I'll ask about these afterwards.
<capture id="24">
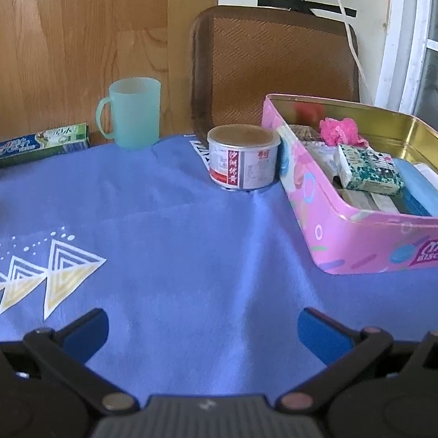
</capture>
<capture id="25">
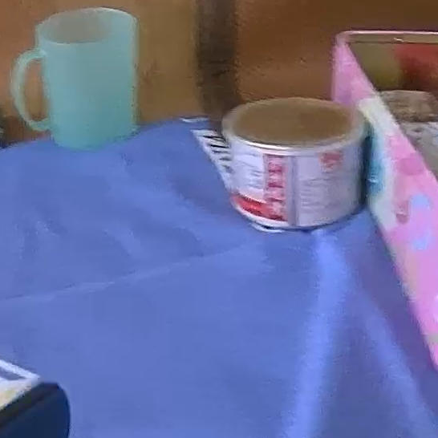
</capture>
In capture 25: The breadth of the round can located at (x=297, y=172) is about 75 mm.
